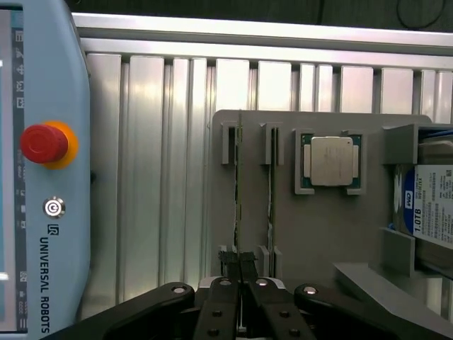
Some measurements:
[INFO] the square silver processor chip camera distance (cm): 24.4
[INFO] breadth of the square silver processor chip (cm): 3.9
